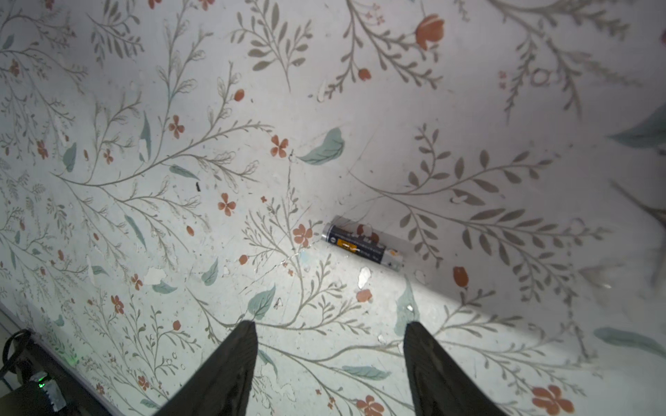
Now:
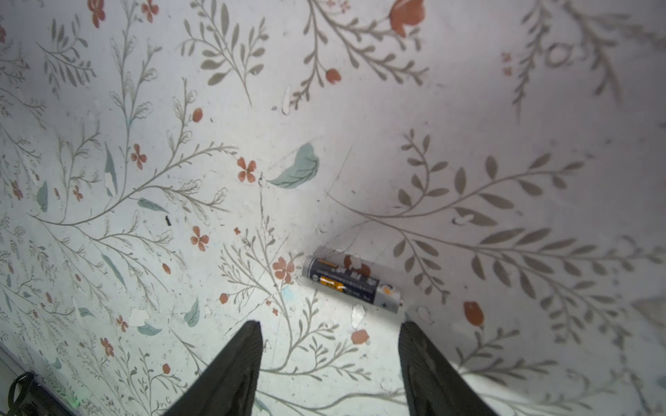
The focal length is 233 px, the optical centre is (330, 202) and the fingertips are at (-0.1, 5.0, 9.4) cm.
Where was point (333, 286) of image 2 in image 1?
[348, 248]
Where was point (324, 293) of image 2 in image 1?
[337, 257]
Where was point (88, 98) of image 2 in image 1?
[133, 70]
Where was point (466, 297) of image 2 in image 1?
[456, 263]
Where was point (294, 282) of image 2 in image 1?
[310, 246]
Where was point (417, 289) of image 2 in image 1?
[416, 255]
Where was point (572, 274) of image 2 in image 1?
[538, 246]
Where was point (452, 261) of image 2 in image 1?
[447, 233]
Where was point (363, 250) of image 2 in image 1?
[374, 221]
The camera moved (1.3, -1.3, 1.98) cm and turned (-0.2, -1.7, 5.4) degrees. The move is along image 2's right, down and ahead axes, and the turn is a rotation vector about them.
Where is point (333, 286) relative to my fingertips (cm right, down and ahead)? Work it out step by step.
In image 1: (348, 248)
Lens distortion: small
With the camera's turn undone = (348, 248) rotated by (0.2, 1.7, -5.4) degrees = (359, 245)
Parallax in y = 245 - 286 = -41 px
Pixels from centre = 245 - 202 = 43 px
Depth = (focal length * move down - pixels from centre * move ahead) / parallax = (233 * (-1.3) - 43 * 1.98) / (-41) = (-302.9 - 85.14) / (-41) = -388.04 / (-41) = 9.5 cm
Right of the camera ~ 0.1 cm
Down from the camera ~ 3.2 cm
Offset = (right, down, depth) - fingertips = (0.1, 3.2, 9.5) - (-0.1, 5.0, 9.4) = (0.2, -1.8, 0.1) cm
Between the fingers? maybe
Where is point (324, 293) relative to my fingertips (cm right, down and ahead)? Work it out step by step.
In image 1: (337, 257)
Lens distortion: small
With the camera's turn undone = (337, 257) rotated by (0.2, 1.7, -5.4) degrees = (349, 255)
Parallax in y = 255 - 293 = -38 px
Pixels from centre = 255 - 202 = 53 px
Depth = (focal length * move down - pixels from centre * move ahead) / parallax = (233 * (-1.3) - 53 * 1.98) / (-38) = (-302.9 - 104.94) / (-38) = -407.84 / (-38) = 10.7 cm
Right of the camera ~ -0.3 cm
Down from the camera ~ 3.9 cm
Offset = (right, down, depth) - fingertips = (-0.3, 3.9, 10.7) - (-0.1, 5.0, 9.4) = (-0.2, -1.1, 1.3) cm
Between the fingers? no
